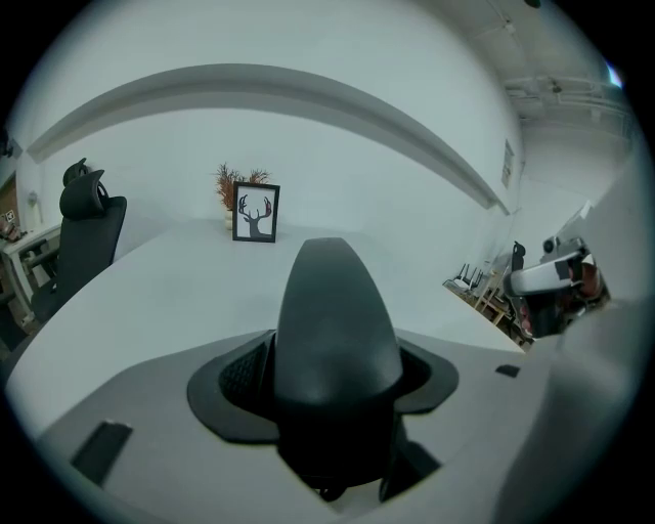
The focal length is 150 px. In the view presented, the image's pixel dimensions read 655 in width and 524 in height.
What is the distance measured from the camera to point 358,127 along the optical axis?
66.0 cm

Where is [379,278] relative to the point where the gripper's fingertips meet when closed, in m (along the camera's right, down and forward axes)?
(0.140, 0.001, 0.316)

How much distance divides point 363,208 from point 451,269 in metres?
1.380

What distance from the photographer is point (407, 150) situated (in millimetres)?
781

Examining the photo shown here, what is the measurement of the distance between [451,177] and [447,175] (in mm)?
64

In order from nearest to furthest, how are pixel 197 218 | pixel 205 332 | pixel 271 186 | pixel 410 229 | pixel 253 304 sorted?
pixel 205 332
pixel 253 304
pixel 271 186
pixel 197 218
pixel 410 229

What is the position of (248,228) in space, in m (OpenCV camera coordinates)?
(-0.269, -0.106, 0.486)

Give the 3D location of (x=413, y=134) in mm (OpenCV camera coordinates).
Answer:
(533, -773, 721)

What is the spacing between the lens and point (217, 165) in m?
0.560

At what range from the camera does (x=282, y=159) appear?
641 mm

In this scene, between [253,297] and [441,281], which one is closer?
[253,297]

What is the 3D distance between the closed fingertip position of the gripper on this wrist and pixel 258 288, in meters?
0.237

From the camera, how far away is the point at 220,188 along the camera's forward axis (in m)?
0.516

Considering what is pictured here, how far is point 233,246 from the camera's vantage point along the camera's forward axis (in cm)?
44.4

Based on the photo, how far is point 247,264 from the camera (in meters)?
0.367

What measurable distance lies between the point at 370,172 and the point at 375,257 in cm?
52.8

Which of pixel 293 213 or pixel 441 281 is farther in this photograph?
pixel 441 281

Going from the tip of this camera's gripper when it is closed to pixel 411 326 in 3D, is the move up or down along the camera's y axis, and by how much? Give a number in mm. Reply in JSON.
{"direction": "down", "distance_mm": 79}

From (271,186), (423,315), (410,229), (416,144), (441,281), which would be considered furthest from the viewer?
(441,281)

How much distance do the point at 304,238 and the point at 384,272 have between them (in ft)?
1.121

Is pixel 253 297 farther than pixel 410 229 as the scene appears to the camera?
No

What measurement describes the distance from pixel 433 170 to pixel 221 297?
52.99 inches

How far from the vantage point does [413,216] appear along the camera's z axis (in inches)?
39.12

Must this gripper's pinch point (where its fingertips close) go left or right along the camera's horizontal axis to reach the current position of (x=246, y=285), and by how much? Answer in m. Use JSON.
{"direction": "left", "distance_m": 0.175}

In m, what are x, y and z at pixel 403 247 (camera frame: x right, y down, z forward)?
(0.570, -0.095, 1.082)

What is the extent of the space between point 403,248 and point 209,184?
4.158 ft

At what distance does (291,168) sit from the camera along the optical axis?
671mm
